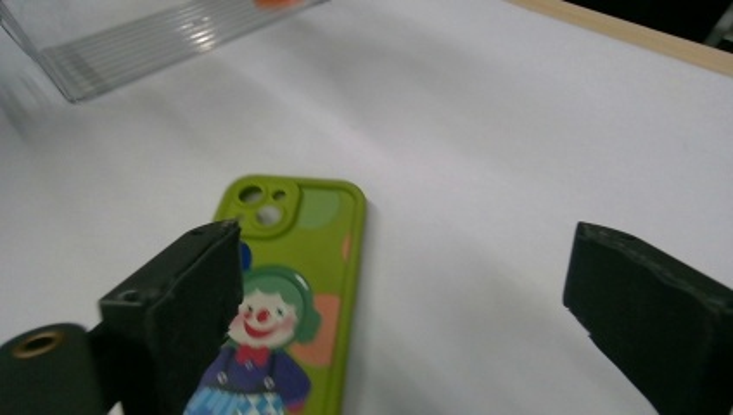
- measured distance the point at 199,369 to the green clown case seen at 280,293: 9 cm.
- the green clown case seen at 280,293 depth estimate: 16 cm.
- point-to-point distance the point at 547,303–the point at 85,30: 43 cm.
